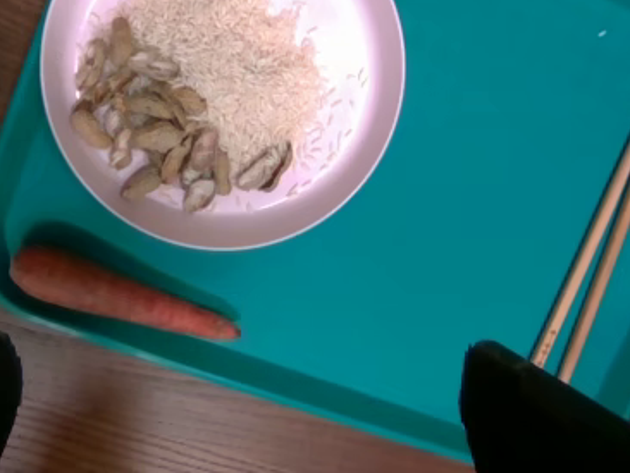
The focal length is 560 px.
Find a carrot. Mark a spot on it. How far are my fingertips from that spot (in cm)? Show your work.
Where the fingertips would meet: pixel (237, 362), depth ~ 9.5 cm
Carrot: pixel (55, 276), depth ~ 28.5 cm
Ahead = object depth - fingertip depth = 28.5 - 9.5 = 19.0 cm
Right of the fingertips ~ -9.5 cm
Down from the fingertips ~ 2.3 cm
Distance = sqrt(ahead**2 + right**2 + down**2) = sqrt(19.0**2 + (-9.5)**2 + 2.3**2) = 21.4 cm
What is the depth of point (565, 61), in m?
0.326
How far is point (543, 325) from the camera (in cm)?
35.0
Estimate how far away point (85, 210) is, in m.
0.308
